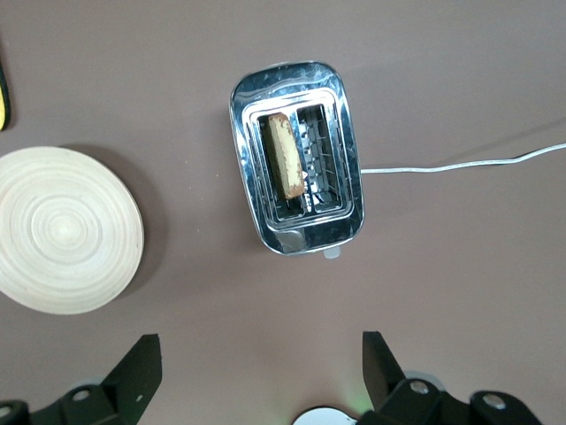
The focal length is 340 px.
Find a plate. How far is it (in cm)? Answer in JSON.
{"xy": [72, 226], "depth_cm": 61.6}
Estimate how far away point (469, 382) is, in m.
0.724
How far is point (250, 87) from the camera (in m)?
0.424
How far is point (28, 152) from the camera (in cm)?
57.6
